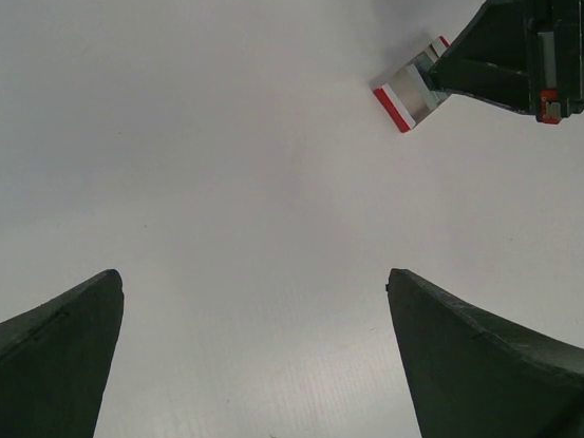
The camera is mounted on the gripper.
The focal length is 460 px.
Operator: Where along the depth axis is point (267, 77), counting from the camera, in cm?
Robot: About 30.4 cm
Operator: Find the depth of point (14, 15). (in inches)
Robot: About 10.1 in
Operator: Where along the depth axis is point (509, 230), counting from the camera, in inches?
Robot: About 14.3 in
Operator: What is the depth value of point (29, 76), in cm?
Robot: About 25.7 cm
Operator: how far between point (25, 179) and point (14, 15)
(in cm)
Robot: About 9.7 cm
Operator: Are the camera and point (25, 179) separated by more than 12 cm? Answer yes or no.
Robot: Yes
